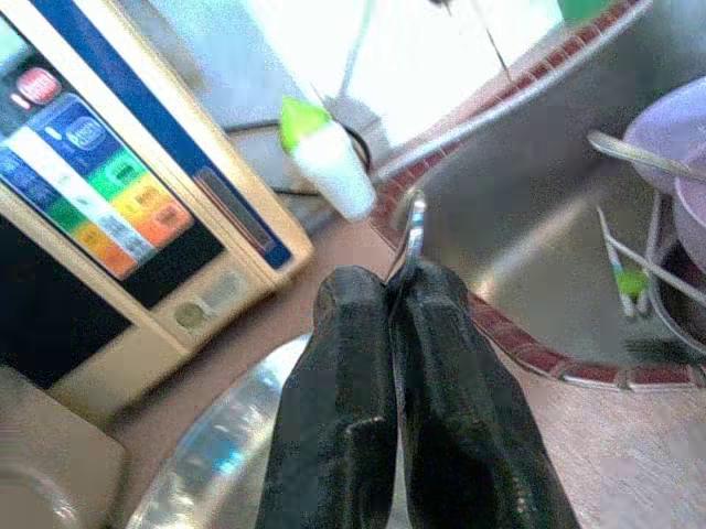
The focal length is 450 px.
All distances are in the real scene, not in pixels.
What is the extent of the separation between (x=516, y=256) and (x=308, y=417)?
408 millimetres

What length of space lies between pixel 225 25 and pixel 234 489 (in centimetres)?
39.6

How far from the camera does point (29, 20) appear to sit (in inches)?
9.64

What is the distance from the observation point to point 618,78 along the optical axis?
0.42m

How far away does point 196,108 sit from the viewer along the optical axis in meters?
0.29

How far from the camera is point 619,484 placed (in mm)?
131

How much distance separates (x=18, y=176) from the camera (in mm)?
265

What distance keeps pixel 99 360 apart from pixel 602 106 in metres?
0.49

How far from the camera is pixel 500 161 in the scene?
422mm

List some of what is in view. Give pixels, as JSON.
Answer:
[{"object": "thin metal handle", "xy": [410, 234]}]

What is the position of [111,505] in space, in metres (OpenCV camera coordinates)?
(-0.143, 0.141, 0.259)

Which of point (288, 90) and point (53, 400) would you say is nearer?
point (53, 400)

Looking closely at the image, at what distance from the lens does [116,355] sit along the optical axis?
0.32m

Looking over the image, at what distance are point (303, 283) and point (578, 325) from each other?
0.741ft

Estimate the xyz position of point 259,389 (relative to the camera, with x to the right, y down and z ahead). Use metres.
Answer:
(-0.046, 0.059, 0.210)

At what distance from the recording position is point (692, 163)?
0.930 ft

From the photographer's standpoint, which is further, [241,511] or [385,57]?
[385,57]

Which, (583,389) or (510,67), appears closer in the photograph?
(583,389)
